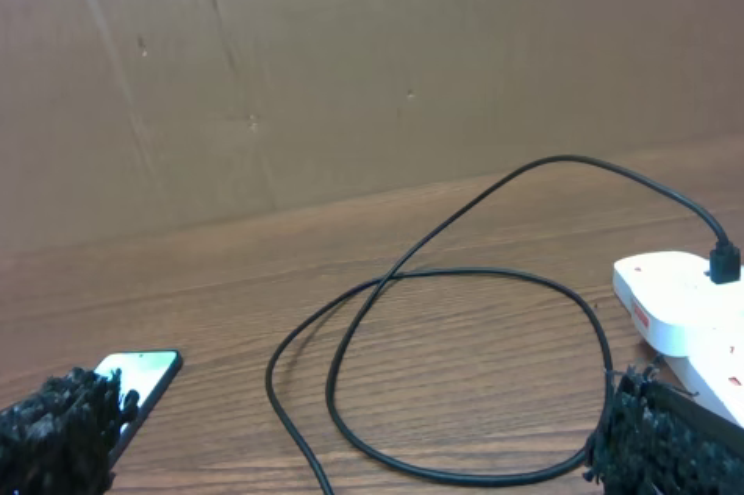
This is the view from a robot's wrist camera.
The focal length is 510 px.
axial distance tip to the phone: 24.5 centimetres.
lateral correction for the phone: 17.6 centimetres to the left.
